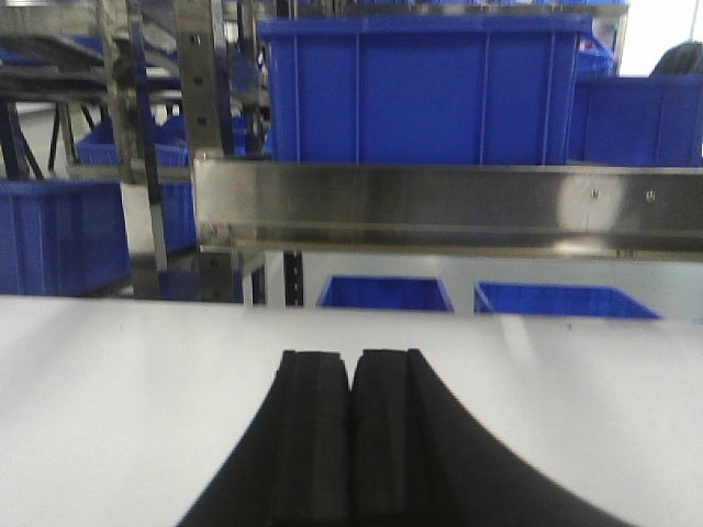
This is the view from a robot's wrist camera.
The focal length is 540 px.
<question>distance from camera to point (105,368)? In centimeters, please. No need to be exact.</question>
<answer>I'd estimate 53 cm.</answer>
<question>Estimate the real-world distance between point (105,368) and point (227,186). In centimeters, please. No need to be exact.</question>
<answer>Roughly 22 cm.</answer>
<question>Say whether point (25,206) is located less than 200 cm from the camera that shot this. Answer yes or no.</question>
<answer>yes</answer>
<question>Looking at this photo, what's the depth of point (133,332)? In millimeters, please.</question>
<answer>I'd say 602 mm.</answer>
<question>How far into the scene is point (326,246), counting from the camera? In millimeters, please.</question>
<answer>I'd say 623 mm.</answer>
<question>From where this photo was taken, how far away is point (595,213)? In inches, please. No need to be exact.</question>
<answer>Maybe 23 in.</answer>
